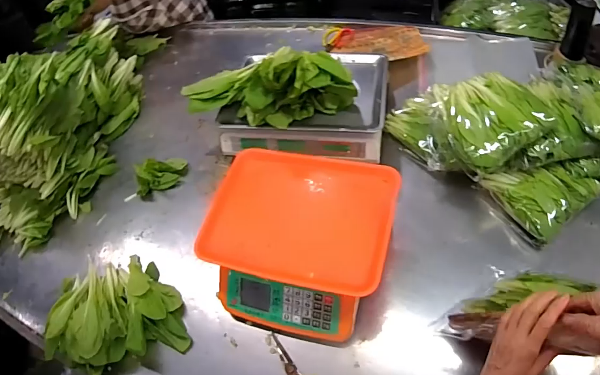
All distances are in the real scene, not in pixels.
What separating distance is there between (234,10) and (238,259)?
75.29 inches

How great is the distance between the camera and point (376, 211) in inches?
24.15

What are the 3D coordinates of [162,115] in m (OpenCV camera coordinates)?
(-0.394, -0.198, 1.078)

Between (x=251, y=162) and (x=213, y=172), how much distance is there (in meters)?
0.214

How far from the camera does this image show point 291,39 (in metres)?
1.162

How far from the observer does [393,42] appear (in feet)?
3.414

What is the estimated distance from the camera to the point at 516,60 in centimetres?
93.5

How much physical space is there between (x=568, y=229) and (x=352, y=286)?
1.519 ft

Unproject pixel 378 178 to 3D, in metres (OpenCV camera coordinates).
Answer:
(0.130, -0.015, 0.656)

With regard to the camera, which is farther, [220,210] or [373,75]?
[373,75]

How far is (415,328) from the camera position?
0.618 metres

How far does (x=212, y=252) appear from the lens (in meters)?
0.626

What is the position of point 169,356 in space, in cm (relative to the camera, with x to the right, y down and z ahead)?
(-24.5, 30.6, 65.9)

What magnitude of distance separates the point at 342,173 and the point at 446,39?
64.1 centimetres

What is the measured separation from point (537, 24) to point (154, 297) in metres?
1.292

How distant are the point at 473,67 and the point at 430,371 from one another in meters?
0.786

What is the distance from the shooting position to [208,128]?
970 mm

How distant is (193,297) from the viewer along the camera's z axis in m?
0.729

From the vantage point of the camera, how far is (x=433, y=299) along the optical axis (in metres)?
0.637
